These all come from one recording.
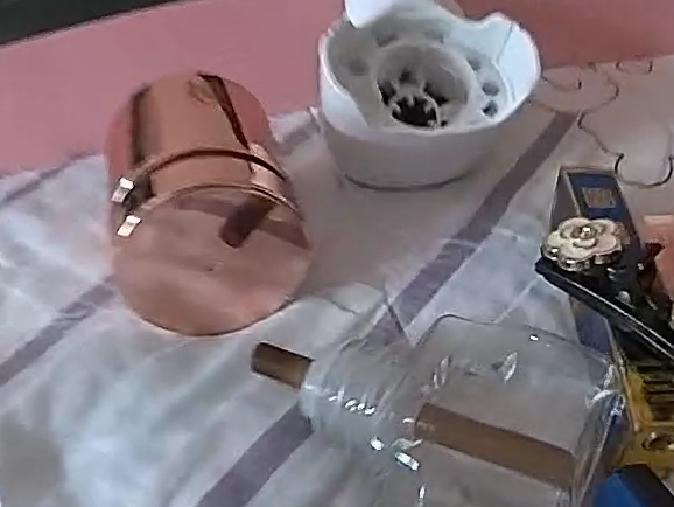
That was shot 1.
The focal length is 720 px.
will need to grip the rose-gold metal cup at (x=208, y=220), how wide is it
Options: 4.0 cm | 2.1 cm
4.0 cm
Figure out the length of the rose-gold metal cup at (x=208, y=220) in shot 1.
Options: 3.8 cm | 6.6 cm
6.6 cm
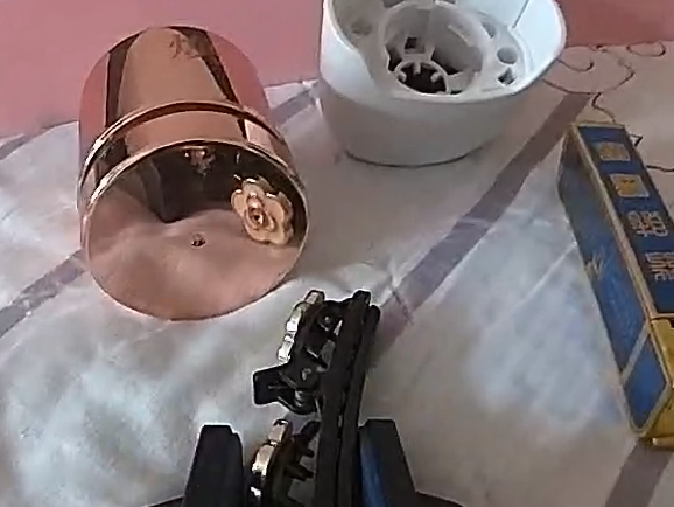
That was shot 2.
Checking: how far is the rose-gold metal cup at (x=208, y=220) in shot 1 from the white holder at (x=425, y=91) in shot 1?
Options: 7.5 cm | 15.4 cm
7.5 cm
